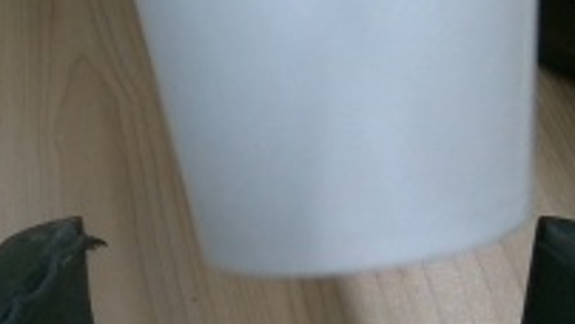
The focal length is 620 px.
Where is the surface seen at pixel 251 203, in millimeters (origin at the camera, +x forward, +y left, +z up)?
(86, 5, -6)

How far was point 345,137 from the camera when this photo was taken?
0.081 m

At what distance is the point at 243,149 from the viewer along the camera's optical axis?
0.085 metres

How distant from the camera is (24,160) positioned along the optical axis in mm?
198

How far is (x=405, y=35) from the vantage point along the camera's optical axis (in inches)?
3.10

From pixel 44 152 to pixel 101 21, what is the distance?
5.5 cm

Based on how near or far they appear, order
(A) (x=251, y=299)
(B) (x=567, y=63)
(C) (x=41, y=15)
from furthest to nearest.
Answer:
(C) (x=41, y=15)
(B) (x=567, y=63)
(A) (x=251, y=299)

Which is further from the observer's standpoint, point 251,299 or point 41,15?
point 41,15

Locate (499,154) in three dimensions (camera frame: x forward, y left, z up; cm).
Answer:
(8.7, -2.9, 0.1)

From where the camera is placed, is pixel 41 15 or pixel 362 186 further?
pixel 41 15

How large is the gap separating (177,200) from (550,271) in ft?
0.405

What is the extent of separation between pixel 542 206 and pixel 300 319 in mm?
78

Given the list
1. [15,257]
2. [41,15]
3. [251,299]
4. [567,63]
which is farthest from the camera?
[41,15]

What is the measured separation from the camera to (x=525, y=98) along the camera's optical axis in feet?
0.295

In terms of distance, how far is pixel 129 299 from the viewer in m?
0.174

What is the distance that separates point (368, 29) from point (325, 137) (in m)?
0.014

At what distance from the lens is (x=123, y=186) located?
0.630 ft

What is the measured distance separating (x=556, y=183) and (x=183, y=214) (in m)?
0.111

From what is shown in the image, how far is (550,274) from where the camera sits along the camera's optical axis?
88 millimetres

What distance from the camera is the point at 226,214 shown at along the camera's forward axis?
0.089 metres

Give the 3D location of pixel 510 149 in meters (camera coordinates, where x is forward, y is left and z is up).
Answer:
(0.088, -0.031, 0.002)

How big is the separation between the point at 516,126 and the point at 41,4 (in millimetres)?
195

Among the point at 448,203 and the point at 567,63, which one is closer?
the point at 448,203
